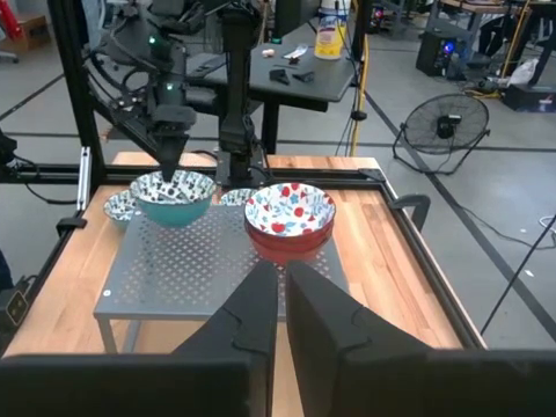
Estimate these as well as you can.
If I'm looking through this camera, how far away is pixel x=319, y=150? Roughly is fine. About 297 cm.
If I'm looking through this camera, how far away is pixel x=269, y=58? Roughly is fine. About 143 cm.
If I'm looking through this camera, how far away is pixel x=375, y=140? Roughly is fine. About 329 cm.
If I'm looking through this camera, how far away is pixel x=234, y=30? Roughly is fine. About 71 cm.
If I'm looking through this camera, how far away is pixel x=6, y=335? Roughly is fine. About 55 cm.
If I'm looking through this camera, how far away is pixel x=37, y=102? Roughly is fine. About 341 cm.
